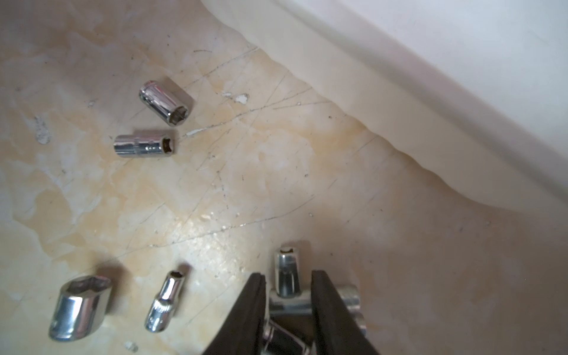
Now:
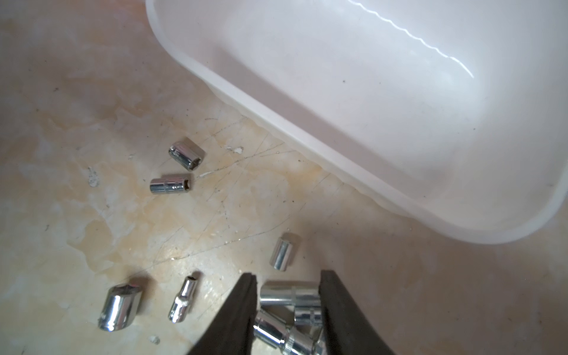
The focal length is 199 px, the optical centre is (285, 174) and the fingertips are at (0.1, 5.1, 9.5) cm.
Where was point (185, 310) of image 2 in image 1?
[167, 315]
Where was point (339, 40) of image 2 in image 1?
out of view
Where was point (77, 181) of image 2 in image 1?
[21, 136]
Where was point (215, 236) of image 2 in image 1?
[209, 218]
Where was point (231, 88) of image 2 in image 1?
out of view
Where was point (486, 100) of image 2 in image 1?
out of view
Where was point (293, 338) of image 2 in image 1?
out of view
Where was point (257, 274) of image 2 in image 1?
[265, 274]
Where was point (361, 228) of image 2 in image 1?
[415, 218]
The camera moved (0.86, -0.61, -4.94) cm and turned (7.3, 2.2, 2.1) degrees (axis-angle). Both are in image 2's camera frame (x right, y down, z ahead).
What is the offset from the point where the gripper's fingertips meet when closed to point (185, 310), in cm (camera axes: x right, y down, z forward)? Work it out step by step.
Match in image 1: (167, 315)
Lens distortion: small
Corrected for the turn = (167, 315) rotated by (-7.3, -2.2, -2.1) degrees = (149, 367)
Disparity in y = 367 - 310 = 57 px
Pixels from centre = 367 - 174 = 193 px
Depth = (focal length * move down - pixels from centre * move ahead) / disparity = (199 * (-0.61) - 193 * (-4.94)) / 57 = (-121.39 - (-953.42)) / 57 = 832.03 / 57 = 14.6 cm
Right of the camera: about -7.4 cm
Down from the camera: about 9.3 cm
From the fingertips = (right, down, depth) - fingertips = (-7.4, 9.3, 14.6) - (0.1, 5.1, 9.5) = (-7.5, 4.2, 5.1) cm
Between the fingers? no
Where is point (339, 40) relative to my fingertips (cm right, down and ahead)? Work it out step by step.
Match in image 1: out of view, so can't triangulate
Estimated depth: about 18.0 cm
Right of the camera: about 4.9 cm
Down from the camera: about -11.3 cm
From the fingertips = (right, down, depth) - fingertips = (4.9, -11.3, 18.0) - (0.1, 5.1, 9.5) = (4.8, -16.4, 8.5) cm
Between the fingers? no
